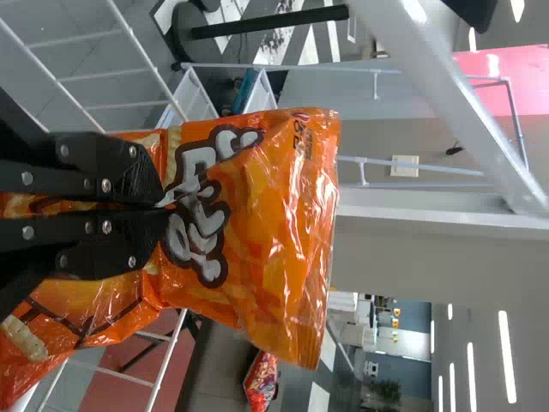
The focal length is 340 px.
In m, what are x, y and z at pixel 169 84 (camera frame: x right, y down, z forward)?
(-0.565, -0.622, 1.749)

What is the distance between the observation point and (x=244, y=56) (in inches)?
99.66

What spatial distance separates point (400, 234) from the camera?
4.668 ft

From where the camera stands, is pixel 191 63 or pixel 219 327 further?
pixel 191 63

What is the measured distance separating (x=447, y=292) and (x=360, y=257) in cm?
51.2

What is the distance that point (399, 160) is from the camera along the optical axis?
1551 mm

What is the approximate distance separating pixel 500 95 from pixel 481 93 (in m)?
0.079

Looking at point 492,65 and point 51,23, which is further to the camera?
point 492,65

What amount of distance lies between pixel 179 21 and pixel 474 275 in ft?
6.286

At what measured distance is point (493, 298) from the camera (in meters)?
1.681

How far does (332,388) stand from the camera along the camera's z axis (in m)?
6.451

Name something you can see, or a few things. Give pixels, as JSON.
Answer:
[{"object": "orange bag", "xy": [256, 231]}]

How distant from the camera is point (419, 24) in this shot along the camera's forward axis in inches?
4.79

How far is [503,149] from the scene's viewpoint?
0.159m

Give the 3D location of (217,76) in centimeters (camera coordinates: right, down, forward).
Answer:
(-39.9, -83.6, 221.0)

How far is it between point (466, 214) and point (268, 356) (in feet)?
2.989

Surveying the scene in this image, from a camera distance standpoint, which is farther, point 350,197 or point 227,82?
point 227,82

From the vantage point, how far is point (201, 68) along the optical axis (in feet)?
6.614
